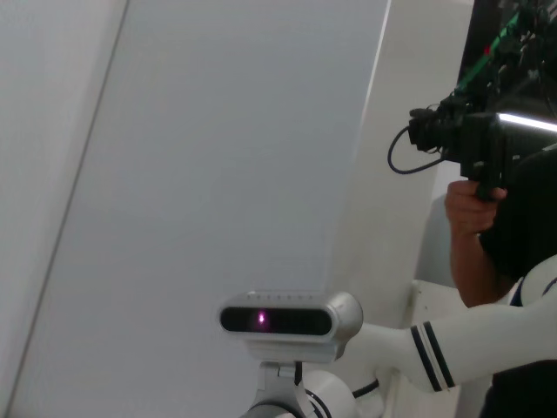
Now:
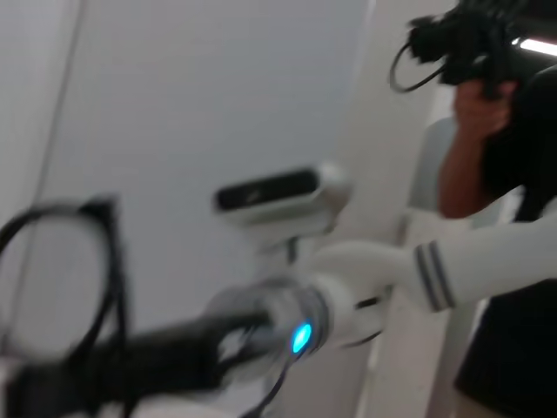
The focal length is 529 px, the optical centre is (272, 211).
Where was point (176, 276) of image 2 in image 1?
[180, 347]
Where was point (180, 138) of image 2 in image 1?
[188, 213]
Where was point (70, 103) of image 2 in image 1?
[86, 180]
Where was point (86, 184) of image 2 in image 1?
[98, 256]
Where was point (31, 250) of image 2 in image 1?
[41, 320]
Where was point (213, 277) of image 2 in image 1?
[217, 348]
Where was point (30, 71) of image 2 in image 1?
[51, 152]
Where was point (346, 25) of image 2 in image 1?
[345, 110]
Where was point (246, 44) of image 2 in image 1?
[252, 127]
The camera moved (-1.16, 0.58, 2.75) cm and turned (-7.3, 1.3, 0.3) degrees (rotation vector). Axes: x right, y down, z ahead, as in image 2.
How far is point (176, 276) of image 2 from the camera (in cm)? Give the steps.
Same point in image 1: (180, 347)
Lens distortion: small
Without the rotation = (180, 347) rotated by (7.3, -1.3, -0.3) degrees = (170, 278)
Shift in x = 170 − 176 = -6 px, too small to triangulate
Depth by eye ≈ 71.7 cm
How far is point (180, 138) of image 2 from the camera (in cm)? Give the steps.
Same point in image 1: (188, 213)
Lens distortion: small
Without the rotation = (188, 213) rotated by (7.3, -1.3, -0.3) degrees = (175, 146)
Shift in y = 146 − 138 = 8 px, too small to triangulate
Depth by eye ≈ 70.5 cm
